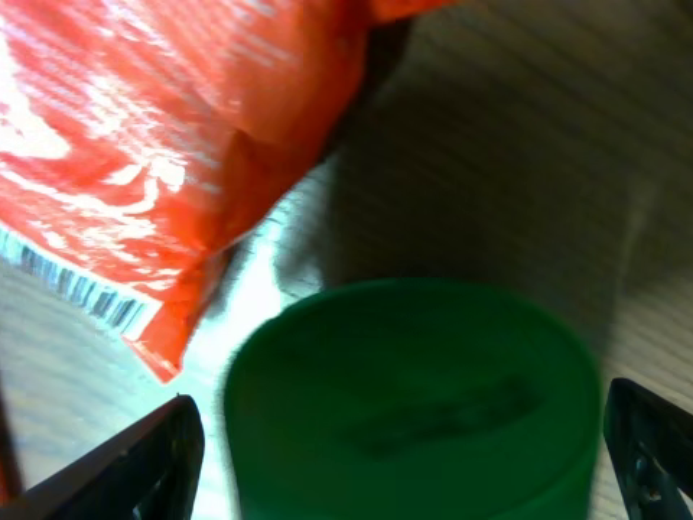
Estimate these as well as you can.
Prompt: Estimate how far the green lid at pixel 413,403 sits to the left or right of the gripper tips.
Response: Right: 0.5 centimetres.

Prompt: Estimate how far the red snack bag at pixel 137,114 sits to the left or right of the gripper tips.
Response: Left: 3.6 centimetres.

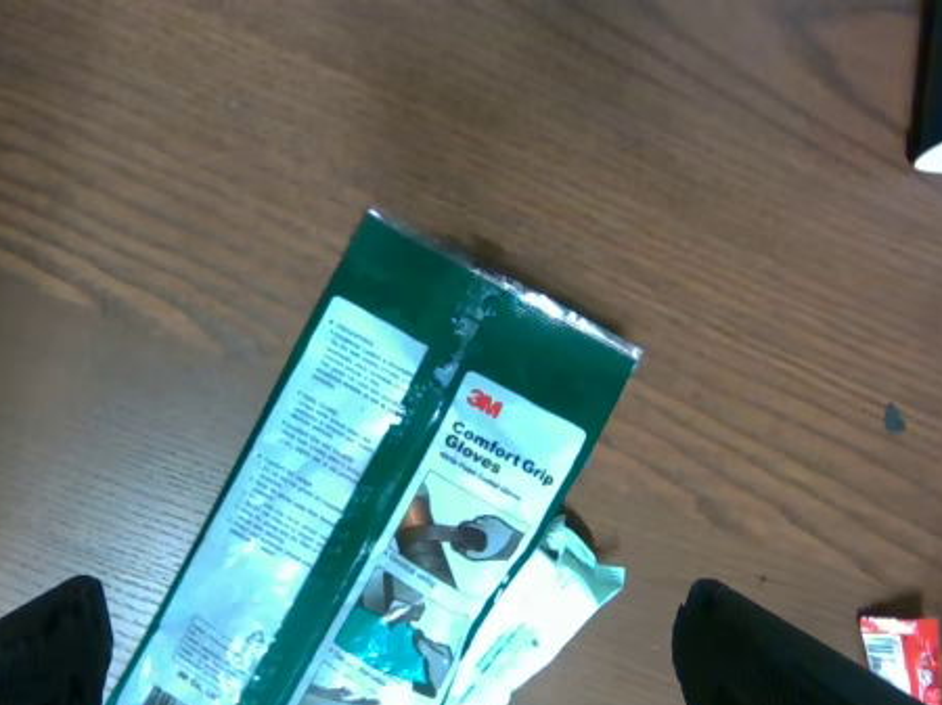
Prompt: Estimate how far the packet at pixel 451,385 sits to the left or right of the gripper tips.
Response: Right: 2.8 centimetres.

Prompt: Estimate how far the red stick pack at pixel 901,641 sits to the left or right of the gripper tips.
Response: Right: 26.3 centimetres.

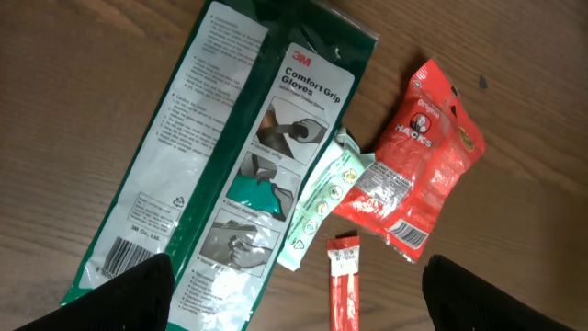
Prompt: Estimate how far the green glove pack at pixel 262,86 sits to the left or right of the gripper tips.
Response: Left: 2.6 centimetres.

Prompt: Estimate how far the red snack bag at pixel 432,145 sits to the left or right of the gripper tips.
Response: Right: 12.1 centimetres.

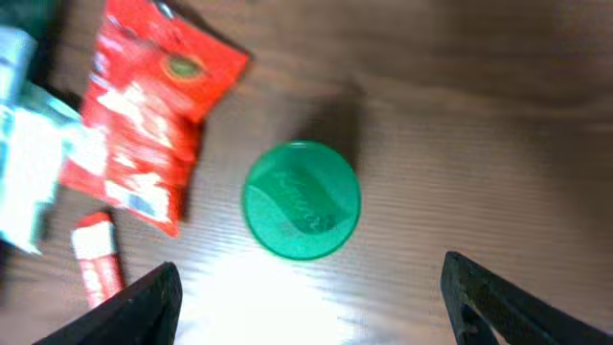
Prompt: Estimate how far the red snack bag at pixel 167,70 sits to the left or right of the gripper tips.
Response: Left: 9.7 centimetres.

